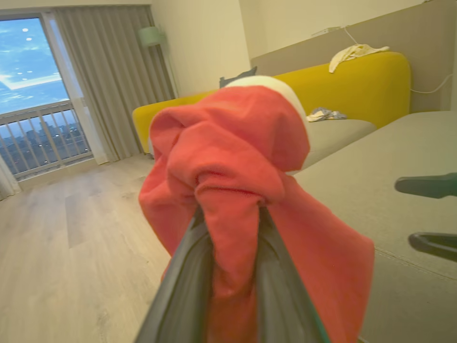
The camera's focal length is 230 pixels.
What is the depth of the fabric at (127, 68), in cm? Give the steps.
True size: about 128.8 cm
Endpoints: (80, 86), (162, 56)
Apparent size = sqrt((162 - 80)^2 + (86 - 56)^2) = 87 px
Distance from the camera = focal length * true size / apparent size = 230 * 128.8 / 87 = 340.5 cm
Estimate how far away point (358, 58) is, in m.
1.34
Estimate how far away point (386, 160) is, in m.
0.63
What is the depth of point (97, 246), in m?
1.25
